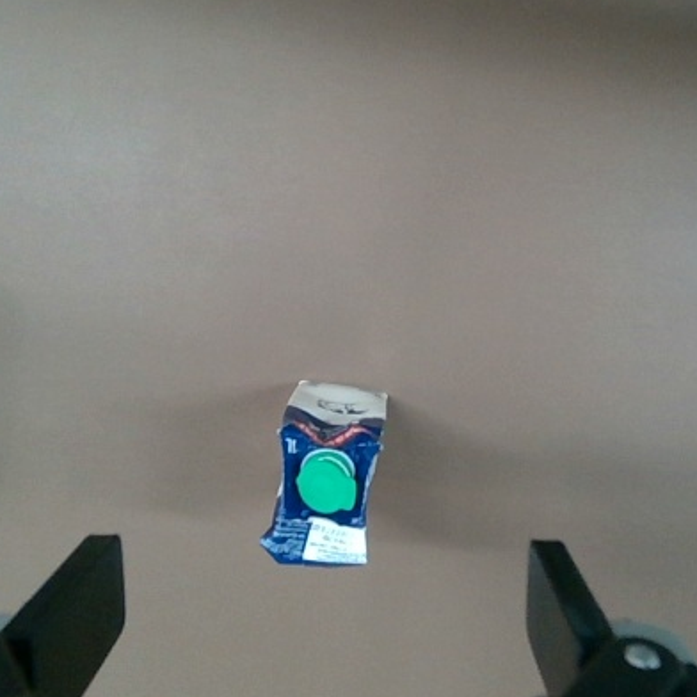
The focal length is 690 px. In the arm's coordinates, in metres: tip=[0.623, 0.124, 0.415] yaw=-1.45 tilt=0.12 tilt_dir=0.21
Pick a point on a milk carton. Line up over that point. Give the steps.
Milk carton: pixel (324, 498)
Spot straight below the gripper: (366, 378)
Error right in the image ≈ -0.020 m
Error up in the image ≈ -0.050 m
Image right, in the arm's axes = (cos(yaw), sin(yaw)) = (cos(-1.45), sin(-1.45)) = (0.121, -0.993)
Image up, in the arm's axes = (-sin(yaw), cos(yaw)) = (0.993, 0.121)
Move = error right × image right + error up × image up = -0.020 × (0.121, -0.993) + (-0.050) × (0.993, 0.121) = (-0.052, 0.014) m
Goal = tip + move = (0.623, 0.124) + (-0.052, 0.014) = (0.571, 0.138) m
Distance to move = √((-0.052)² + 0.014²) = 0.054 m
Lined up to begin with (within 0.02 m)? 0.054 ≥ 0.02, so no
